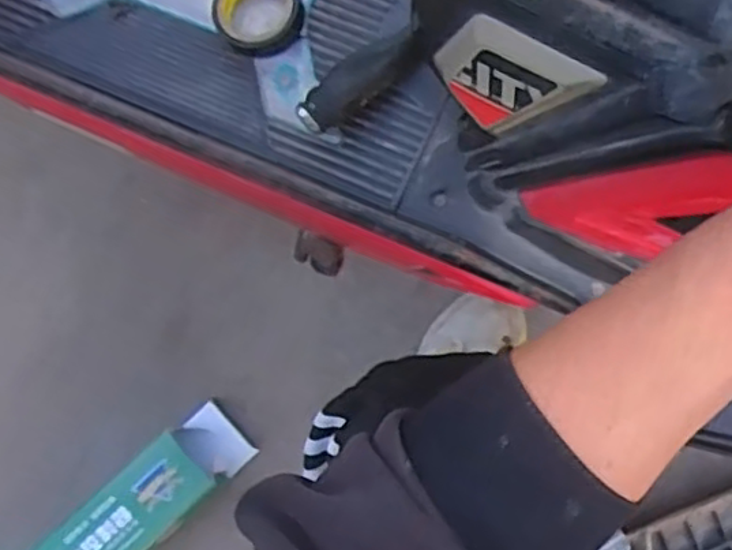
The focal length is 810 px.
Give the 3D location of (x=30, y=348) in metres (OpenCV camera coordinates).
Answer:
(-0.365, 0.084, 0.976)

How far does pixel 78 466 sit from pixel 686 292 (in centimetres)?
84.8

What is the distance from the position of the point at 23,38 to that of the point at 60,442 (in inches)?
18.46

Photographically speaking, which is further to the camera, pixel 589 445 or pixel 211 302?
pixel 211 302

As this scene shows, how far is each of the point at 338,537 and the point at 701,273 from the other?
151 millimetres

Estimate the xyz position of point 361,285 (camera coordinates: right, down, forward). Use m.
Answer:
(-0.001, 0.013, 0.921)

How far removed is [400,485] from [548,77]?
21.3 centimetres

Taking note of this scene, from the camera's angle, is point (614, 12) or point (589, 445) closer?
point (589, 445)

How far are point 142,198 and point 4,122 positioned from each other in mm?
167

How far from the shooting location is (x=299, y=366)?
0.92 meters

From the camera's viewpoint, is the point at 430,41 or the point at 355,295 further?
the point at 355,295

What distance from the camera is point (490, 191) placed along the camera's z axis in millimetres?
524

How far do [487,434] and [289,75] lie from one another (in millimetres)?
392

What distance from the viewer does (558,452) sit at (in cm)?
26.5

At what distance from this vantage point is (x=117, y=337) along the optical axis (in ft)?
3.09

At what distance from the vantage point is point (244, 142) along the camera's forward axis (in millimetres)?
604

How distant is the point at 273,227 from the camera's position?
91.8cm

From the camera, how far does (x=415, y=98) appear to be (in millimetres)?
566

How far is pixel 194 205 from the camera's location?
97.0 cm

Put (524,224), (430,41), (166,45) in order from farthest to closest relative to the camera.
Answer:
(166,45), (524,224), (430,41)

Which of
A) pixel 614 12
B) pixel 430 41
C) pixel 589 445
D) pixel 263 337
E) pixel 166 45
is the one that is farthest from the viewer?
pixel 263 337

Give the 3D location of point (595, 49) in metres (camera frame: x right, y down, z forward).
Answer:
(0.105, -0.103, 0.361)

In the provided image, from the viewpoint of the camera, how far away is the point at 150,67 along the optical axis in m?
0.63
